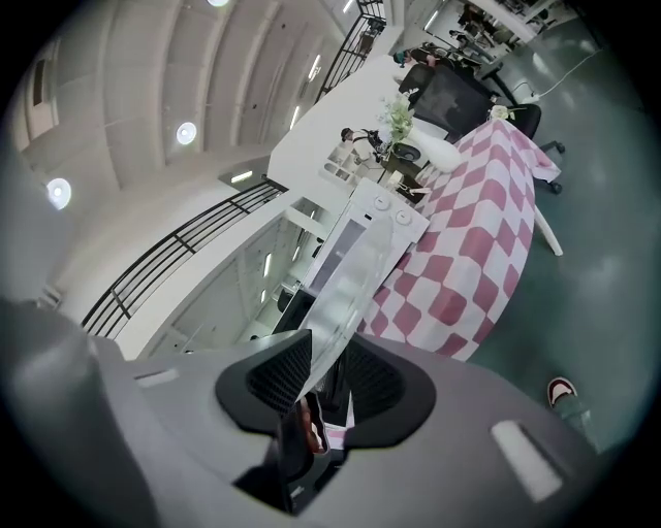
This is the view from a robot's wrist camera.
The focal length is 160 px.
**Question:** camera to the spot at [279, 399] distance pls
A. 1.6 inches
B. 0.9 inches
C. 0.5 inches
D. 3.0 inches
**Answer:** D

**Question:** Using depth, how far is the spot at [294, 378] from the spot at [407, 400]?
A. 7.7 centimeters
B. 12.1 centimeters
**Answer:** A

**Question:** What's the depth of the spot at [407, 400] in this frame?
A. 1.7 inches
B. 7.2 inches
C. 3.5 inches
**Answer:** A

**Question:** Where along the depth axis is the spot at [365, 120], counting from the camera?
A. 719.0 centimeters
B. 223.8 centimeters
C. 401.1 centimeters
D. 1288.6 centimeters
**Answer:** B

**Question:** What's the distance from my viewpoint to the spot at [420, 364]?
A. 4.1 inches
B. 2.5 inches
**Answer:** B

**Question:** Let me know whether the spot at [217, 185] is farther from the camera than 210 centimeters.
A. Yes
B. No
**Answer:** A

